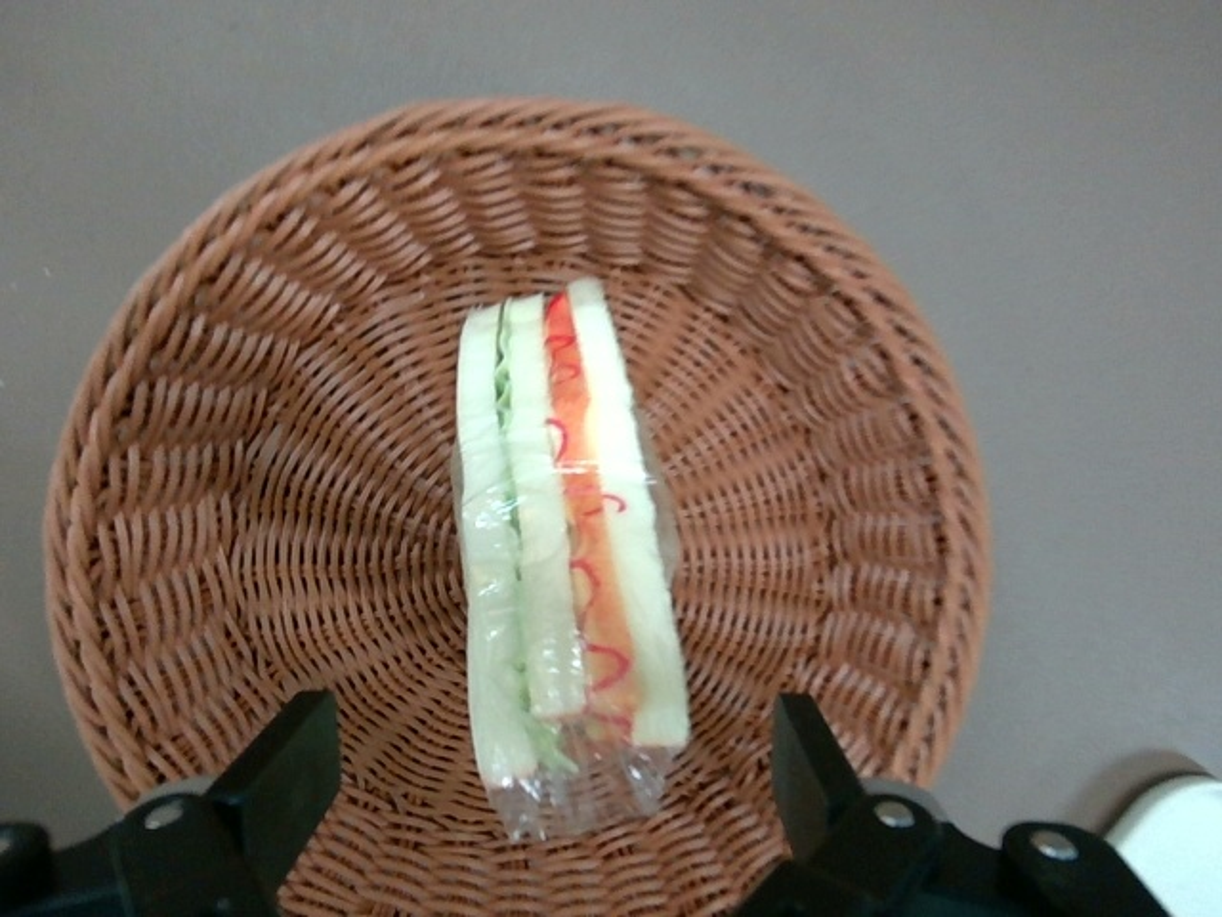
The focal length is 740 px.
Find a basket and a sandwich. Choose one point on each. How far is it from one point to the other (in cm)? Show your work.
Basket: pixel (230, 480), depth ≈ 26.4 cm
Sandwich: pixel (566, 554), depth ≈ 18.1 cm
Gap across the image ≈ 12.7 cm
Depth gap = 26.4 − 18.1 = 8.3 cm
Straight-line distance = √(gap across the image² + depth gap²) = √(12.7² + 8.3²) = 15.2 cm
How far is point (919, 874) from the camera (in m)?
0.09
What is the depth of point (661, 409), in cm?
26.8
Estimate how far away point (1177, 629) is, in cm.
30.7
